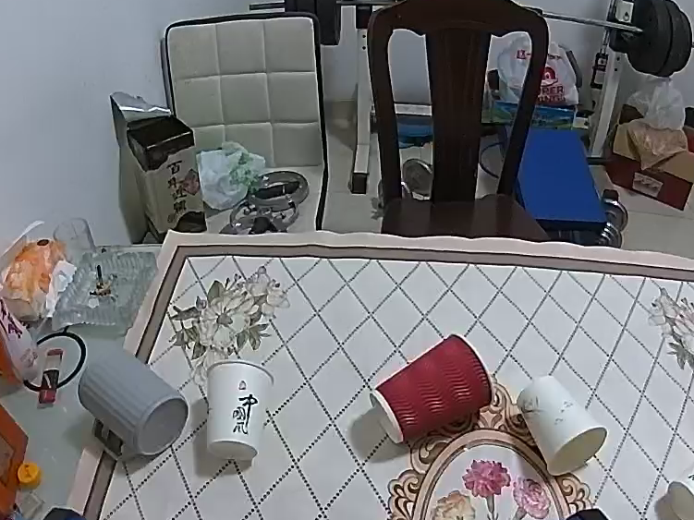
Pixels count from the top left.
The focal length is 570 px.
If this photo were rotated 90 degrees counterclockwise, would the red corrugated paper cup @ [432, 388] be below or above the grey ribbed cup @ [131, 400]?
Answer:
Above.
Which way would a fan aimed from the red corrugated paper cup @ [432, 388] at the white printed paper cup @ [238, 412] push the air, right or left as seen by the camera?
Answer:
Left.
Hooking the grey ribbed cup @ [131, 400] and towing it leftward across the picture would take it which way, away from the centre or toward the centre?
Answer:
Away from the centre.
